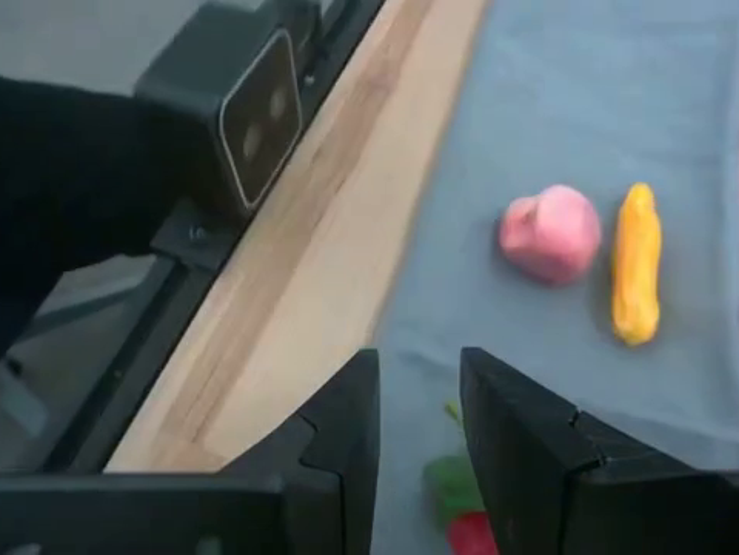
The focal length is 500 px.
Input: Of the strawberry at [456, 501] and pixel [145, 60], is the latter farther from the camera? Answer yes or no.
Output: Yes
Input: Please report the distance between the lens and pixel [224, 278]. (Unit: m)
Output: 0.163 m
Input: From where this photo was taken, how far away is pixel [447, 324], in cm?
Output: 15.4 cm
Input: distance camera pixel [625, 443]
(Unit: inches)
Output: 2.5 in
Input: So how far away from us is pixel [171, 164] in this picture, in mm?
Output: 143 mm
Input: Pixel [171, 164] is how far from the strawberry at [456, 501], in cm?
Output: 12.0 cm
